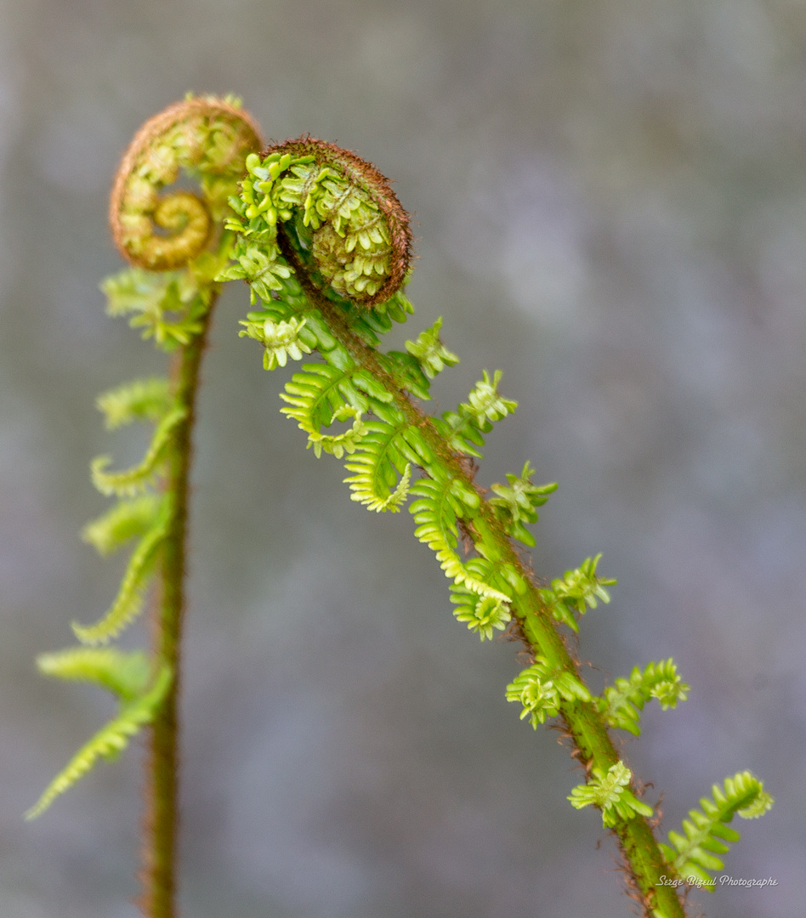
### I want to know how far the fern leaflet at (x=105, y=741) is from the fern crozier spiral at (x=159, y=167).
Best guess: 3.5 in.

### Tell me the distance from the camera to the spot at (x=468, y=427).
Maybe 8.0 in.

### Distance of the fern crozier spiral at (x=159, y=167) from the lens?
Roughly 8.0 in from the viewpoint.

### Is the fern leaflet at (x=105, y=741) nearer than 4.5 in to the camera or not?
no

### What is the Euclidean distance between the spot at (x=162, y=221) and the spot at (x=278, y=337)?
I'd say 1.3 in.

